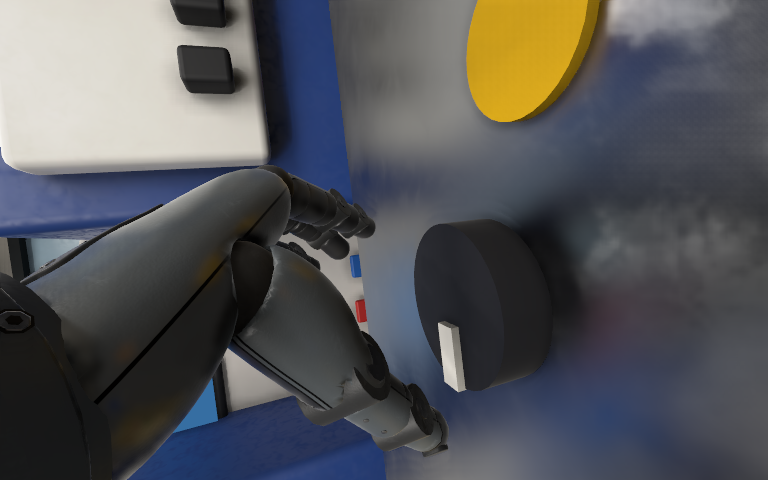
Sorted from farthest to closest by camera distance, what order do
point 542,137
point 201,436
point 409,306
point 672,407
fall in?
1. point 201,436
2. point 409,306
3. point 542,137
4. point 672,407

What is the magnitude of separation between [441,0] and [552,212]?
0.550 feet

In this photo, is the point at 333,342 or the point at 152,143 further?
the point at 152,143

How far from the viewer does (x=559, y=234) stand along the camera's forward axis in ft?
0.52

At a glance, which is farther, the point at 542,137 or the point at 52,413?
the point at 542,137

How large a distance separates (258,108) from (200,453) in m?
0.98

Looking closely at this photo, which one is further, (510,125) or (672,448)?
(510,125)

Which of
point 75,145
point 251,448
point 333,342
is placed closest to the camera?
point 333,342

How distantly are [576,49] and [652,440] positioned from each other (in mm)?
156

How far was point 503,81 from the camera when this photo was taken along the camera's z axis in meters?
0.17

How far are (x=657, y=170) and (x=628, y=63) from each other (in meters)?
0.04

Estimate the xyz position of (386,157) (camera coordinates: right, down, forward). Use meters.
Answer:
(0.003, -0.088, 0.356)

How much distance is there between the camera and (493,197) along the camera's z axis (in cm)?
20.0

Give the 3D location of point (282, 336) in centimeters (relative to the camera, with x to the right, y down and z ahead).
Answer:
(-2.5, 2.4, 8.3)

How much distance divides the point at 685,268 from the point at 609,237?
2.8cm

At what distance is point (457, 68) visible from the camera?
219mm

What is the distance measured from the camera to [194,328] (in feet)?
0.20

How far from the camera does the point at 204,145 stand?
601 mm

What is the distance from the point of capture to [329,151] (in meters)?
0.76

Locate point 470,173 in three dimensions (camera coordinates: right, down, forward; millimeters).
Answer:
(57, -44, 219)

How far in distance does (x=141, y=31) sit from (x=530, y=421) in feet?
2.55

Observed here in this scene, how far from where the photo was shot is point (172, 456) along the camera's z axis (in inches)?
38.33

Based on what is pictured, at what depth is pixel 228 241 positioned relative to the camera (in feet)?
0.27
